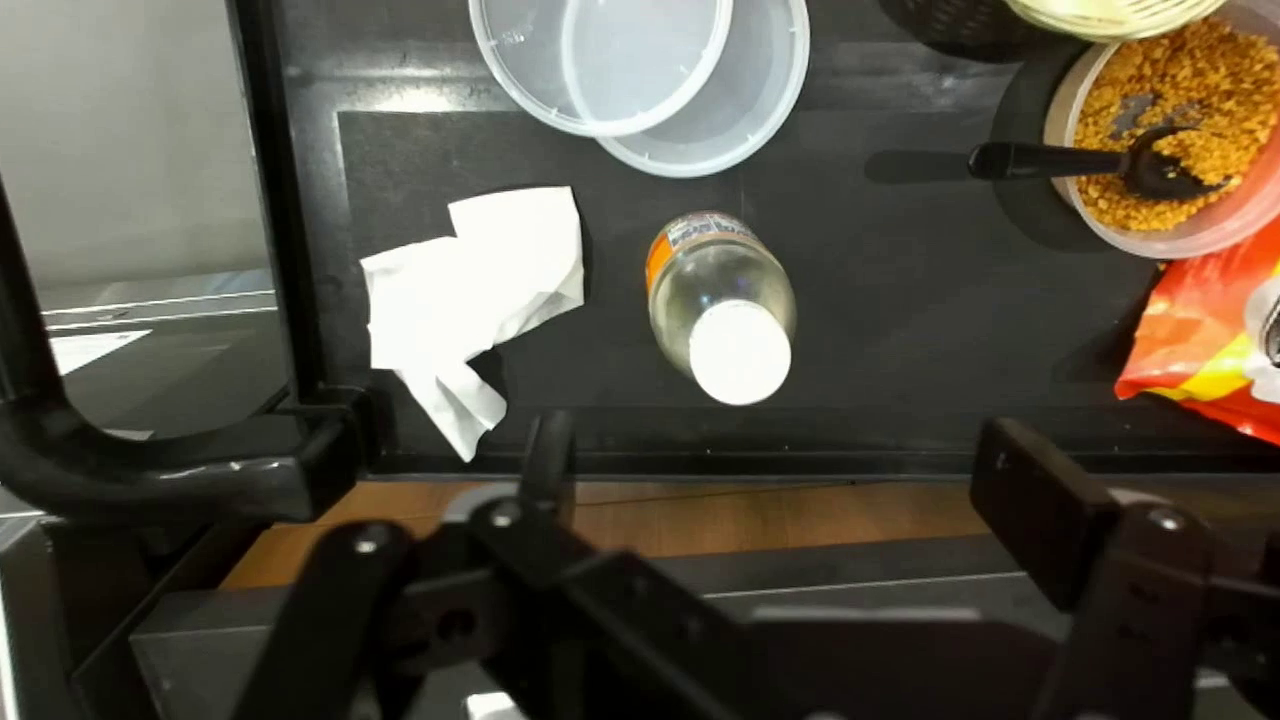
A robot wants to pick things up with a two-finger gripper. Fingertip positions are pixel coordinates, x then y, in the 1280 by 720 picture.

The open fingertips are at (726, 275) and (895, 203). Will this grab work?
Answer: No

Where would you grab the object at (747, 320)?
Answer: [[643, 339], [810, 289]]

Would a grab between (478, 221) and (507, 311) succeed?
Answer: No

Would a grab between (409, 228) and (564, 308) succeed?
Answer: No

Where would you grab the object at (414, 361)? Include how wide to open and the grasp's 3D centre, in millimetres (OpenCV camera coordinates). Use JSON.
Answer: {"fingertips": [[468, 183], [507, 348]], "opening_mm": 90, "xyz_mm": [-81, -48, 389]}

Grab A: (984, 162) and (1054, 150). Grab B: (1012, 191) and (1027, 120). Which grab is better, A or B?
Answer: B

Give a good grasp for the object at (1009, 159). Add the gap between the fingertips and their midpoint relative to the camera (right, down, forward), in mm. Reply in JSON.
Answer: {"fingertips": [[1019, 112], [1042, 198]], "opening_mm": 42, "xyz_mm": [180, -94, 339]}

